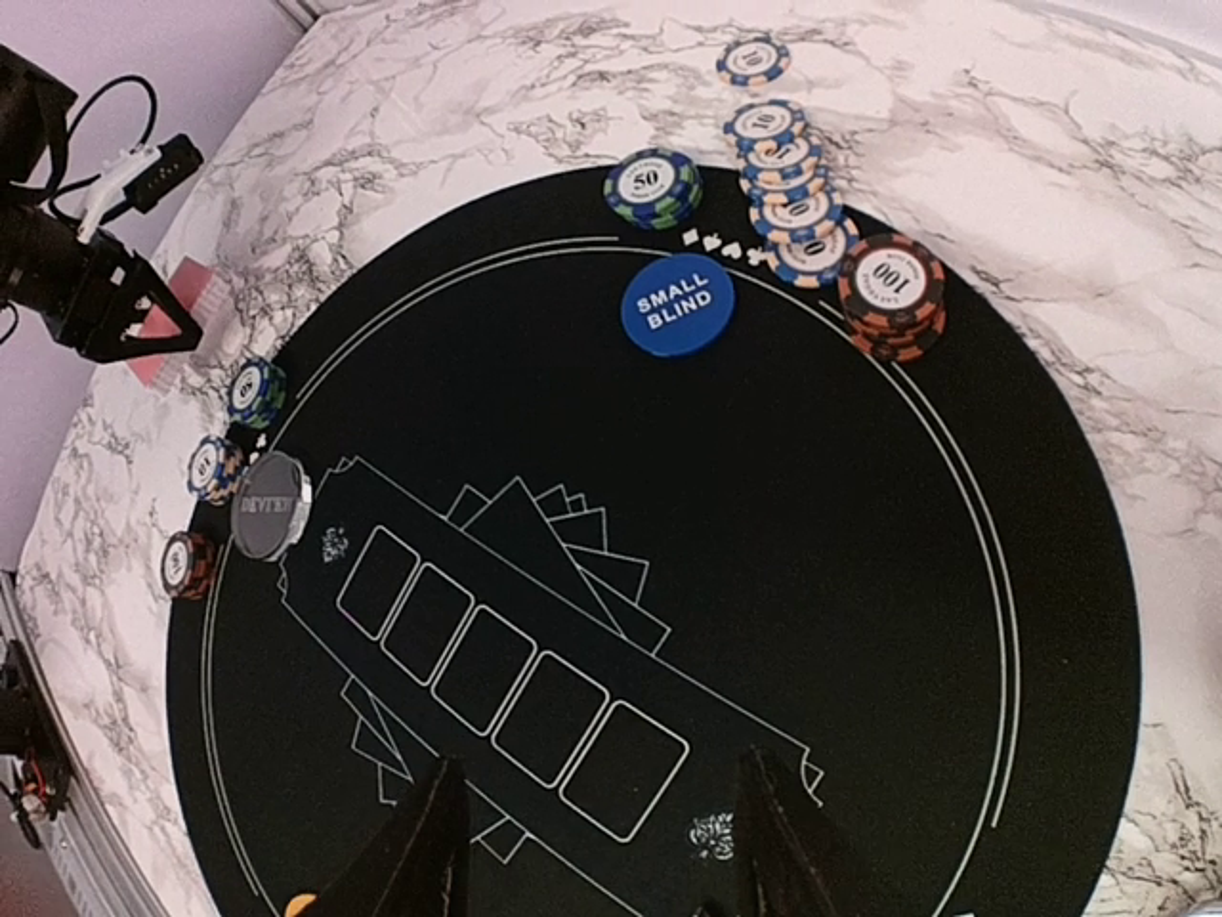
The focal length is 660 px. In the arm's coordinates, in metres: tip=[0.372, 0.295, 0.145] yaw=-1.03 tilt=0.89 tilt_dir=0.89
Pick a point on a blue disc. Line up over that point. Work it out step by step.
Blue disc: at (676, 306)
Where the gripper would land: (750, 730)
Gap right in the image ≈ -0.015 m
Gap up in the image ≈ 0.165 m
Image right, in the arm's axes = (cos(yaw), sin(yaw)) = (cos(-1.03), sin(-1.03)) = (0.515, -0.857)
Image up, in the arm's axes = (-sin(yaw), cos(yaw)) = (0.857, 0.515)
Move = gap right × image right + gap up × image up = -0.015 × (0.515, -0.857) + 0.165 × (0.857, 0.515) = (0.134, 0.098) m
New position = tip + move = (0.372, 0.295) + (0.134, 0.098) = (0.506, 0.393) m
Length of the move = √(0.134² + 0.098²) = 0.166 m
Already lined up (within 0.02 m)? 0.166 ≥ 0.02, so no
